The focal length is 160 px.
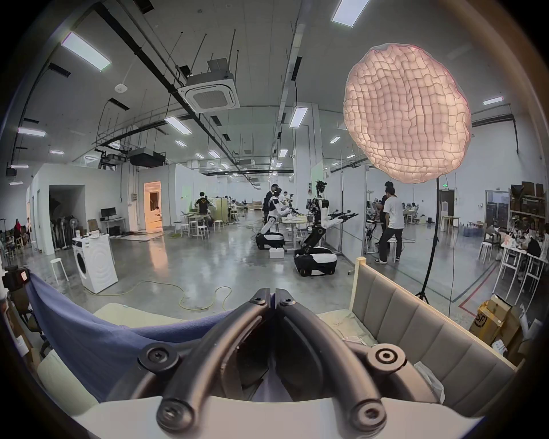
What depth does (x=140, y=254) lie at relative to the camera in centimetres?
327.3

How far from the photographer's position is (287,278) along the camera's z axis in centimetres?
245.8

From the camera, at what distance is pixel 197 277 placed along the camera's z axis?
2.451 metres

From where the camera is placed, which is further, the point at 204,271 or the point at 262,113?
the point at 262,113

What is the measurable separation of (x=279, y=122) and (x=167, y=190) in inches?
215.46

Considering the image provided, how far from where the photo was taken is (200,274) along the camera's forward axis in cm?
255.5

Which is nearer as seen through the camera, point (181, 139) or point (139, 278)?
point (139, 278)

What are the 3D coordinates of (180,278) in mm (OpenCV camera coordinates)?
(-1595, 992, 2349)

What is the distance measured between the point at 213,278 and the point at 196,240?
288.8 cm

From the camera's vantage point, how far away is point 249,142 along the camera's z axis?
753.5 cm

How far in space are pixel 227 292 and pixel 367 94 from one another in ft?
8.322

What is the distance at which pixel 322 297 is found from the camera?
6.146 feet

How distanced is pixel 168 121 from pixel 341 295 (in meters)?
5.123

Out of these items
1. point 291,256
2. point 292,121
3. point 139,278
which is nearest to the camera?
point 139,278

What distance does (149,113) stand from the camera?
418.1cm

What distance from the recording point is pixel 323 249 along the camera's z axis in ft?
9.104

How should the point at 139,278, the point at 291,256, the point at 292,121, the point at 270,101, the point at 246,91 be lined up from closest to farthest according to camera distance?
the point at 139,278, the point at 291,256, the point at 292,121, the point at 246,91, the point at 270,101

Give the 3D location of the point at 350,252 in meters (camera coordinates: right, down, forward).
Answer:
(1.464, 0.629, 2.894)

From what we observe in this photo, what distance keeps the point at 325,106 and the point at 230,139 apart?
15.812ft

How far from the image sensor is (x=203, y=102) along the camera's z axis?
245.3 cm

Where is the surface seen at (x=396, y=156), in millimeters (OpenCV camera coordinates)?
(743, -385, 763)

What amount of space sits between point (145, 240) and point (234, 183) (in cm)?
445.9

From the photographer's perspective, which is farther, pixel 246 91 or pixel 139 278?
pixel 246 91
